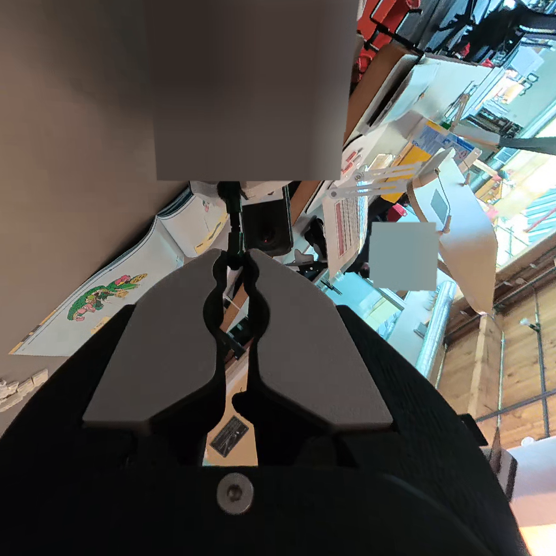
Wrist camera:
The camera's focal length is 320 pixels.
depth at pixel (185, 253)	42.6 cm
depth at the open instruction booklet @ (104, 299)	34.6 cm
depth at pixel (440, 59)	72.2 cm
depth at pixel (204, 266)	11.0 cm
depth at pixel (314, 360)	8.0 cm
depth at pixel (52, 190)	19.9 cm
